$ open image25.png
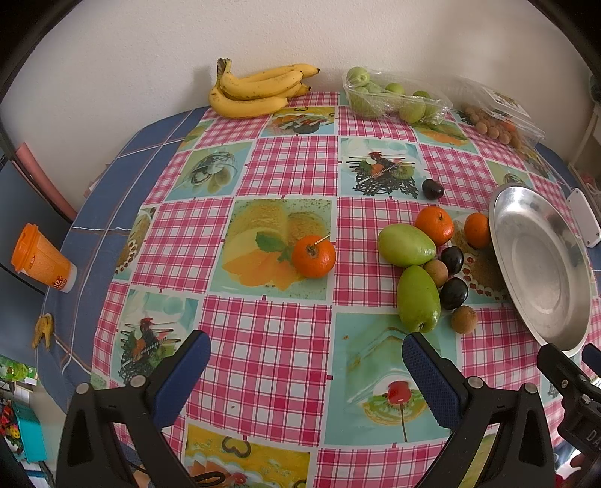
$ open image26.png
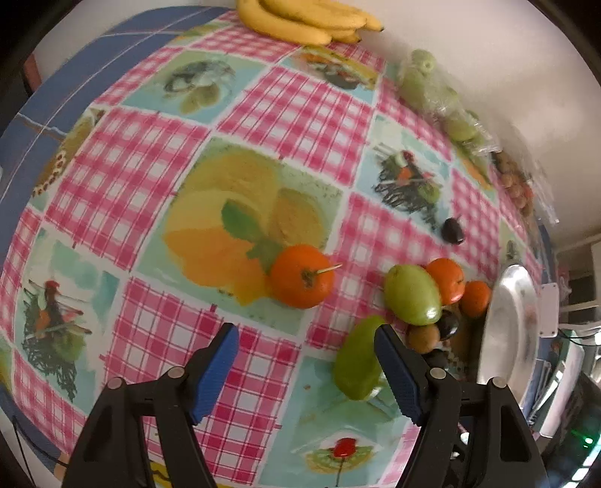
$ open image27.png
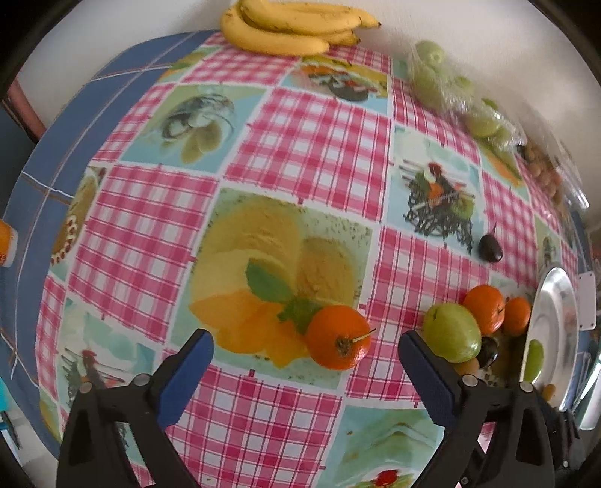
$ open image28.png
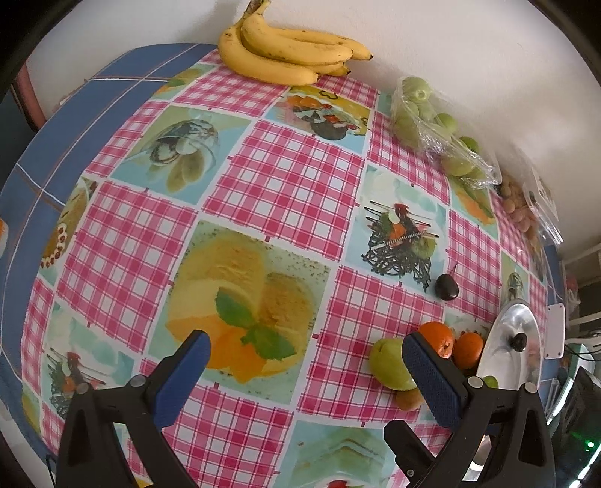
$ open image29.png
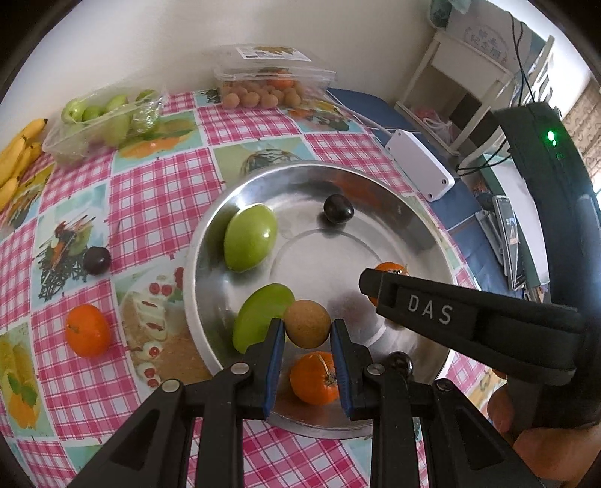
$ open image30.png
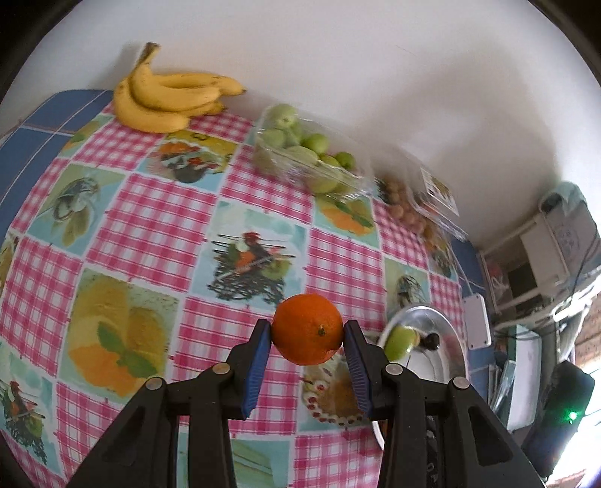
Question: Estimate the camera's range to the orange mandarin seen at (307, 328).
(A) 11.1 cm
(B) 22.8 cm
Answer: A

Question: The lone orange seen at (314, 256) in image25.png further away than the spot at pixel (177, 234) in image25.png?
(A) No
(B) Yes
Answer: A

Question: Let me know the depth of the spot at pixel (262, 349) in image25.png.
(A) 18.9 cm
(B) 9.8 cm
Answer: A

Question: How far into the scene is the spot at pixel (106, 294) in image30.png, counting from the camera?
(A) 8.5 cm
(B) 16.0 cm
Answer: B

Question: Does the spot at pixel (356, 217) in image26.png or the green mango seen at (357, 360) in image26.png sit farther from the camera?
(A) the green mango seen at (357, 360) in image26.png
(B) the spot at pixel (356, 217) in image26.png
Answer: B

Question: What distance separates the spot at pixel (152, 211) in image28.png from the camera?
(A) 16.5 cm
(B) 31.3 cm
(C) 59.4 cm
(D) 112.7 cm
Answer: A

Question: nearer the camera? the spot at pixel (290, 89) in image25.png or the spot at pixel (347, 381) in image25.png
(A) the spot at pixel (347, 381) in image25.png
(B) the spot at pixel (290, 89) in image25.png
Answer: A

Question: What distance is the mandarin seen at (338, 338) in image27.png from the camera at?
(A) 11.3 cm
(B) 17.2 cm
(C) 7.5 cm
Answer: A

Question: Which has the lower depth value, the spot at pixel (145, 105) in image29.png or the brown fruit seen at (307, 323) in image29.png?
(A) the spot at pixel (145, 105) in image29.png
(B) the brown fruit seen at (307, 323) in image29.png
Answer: B

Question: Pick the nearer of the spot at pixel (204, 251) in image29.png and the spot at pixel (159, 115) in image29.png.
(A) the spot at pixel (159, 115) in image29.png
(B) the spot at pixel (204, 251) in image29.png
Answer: B

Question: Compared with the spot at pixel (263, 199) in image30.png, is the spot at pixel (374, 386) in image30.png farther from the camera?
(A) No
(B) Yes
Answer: A

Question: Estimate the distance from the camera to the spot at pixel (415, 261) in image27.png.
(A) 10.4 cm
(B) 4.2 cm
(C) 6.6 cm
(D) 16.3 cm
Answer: D

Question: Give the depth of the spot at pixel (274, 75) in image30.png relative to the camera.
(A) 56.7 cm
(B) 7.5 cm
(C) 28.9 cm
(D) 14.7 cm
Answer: C

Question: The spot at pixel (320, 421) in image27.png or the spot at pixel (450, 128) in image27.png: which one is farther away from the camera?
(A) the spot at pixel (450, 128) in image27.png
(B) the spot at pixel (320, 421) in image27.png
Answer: A

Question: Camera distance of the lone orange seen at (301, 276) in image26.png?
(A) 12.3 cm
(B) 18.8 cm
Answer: A

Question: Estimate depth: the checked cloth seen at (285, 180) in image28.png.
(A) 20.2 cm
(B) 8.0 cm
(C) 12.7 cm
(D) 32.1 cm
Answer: A

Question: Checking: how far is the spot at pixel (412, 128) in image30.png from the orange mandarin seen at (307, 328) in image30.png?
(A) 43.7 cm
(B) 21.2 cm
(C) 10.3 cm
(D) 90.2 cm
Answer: A

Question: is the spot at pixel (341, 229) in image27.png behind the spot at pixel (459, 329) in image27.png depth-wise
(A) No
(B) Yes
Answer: B

